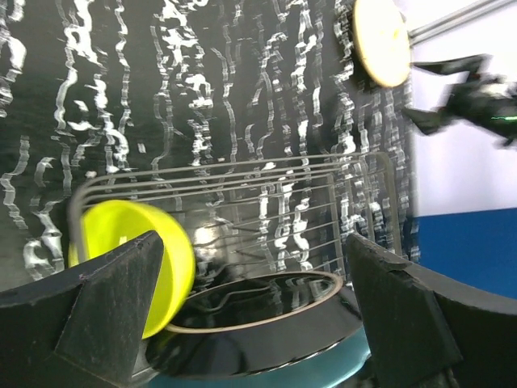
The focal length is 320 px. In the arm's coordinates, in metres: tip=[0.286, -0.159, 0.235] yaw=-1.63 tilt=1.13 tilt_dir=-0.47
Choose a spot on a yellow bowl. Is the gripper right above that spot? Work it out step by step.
Yellow bowl: pixel (115, 221)
Spot straight below the gripper: (117, 233)
Offset right in the image ≈ -0.019 m
Offset up in the image ≈ 0.010 m
Image right, in the arm's axes = (cos(yaw), sin(yaw)) = (cos(-1.63), sin(-1.63)) = (-0.059, -0.998)
Image up, in the arm's axes = (-sin(yaw), cos(yaw)) = (0.998, -0.059)
Move = offset right × image right + offset up × image up = -0.019 × (-0.059, -0.998) + 0.010 × (0.998, -0.059) = (0.011, 0.018) m
Goal = tip + move = (0.286, -0.159) + (0.011, 0.018) = (0.297, -0.141) m
Length of the move = √(0.011² + 0.018²) = 0.021 m
Lined up (within 0.02 m)? 0.021 ≥ 0.02, so no
